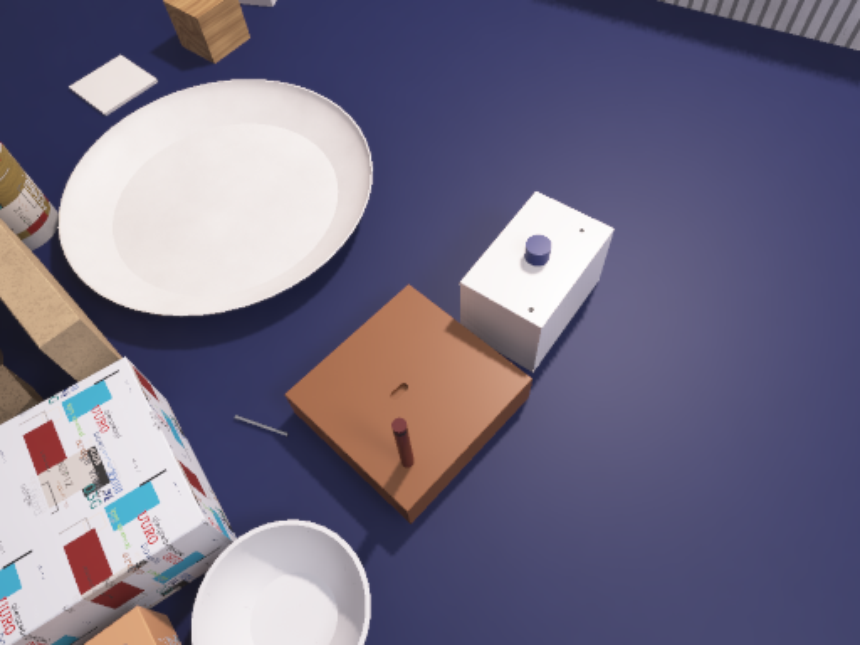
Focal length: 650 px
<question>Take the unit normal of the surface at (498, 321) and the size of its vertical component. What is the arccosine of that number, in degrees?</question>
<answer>90</answer>
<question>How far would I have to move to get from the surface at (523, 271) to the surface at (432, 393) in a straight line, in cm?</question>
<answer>10.7</answer>
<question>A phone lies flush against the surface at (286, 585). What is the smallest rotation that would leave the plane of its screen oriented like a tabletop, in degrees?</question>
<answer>1</answer>
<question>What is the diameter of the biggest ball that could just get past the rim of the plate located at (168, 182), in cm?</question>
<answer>26.9</answer>
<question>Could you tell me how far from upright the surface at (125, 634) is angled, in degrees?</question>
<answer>90</answer>
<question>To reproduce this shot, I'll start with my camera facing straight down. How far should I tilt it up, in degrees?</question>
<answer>31</answer>
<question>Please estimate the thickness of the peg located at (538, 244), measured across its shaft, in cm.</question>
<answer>1.8</answer>
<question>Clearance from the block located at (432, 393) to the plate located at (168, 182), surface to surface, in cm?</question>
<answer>6.6</answer>
